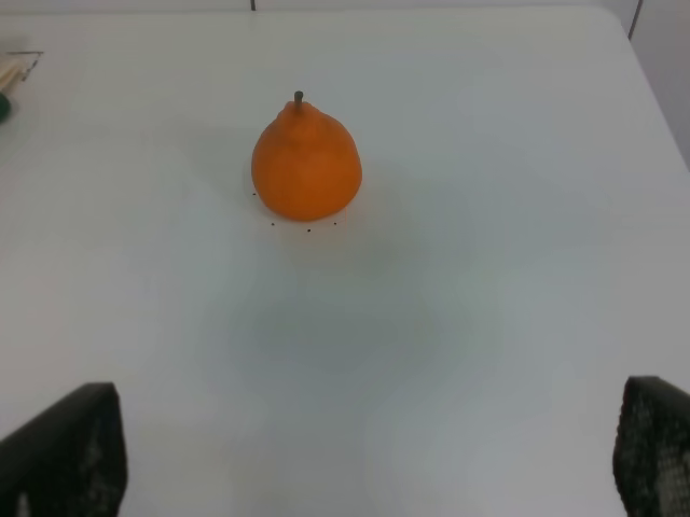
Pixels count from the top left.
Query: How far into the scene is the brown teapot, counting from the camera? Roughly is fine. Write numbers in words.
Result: Not visible.
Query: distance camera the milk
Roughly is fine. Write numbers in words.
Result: Milk not visible.
